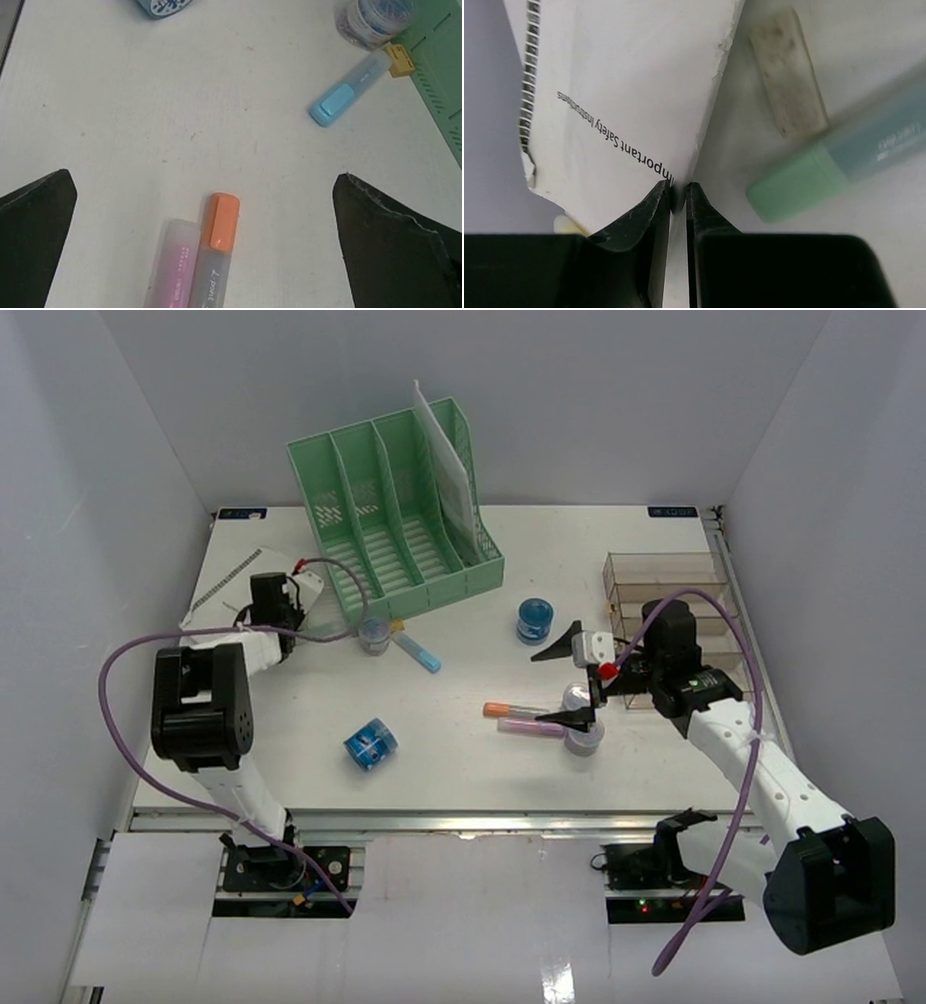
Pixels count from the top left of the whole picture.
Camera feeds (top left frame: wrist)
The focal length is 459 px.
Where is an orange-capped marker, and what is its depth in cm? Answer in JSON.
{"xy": [213, 273], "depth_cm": 32.0}
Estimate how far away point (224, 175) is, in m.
0.370
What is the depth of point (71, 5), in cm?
39.9
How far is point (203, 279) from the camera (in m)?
0.318
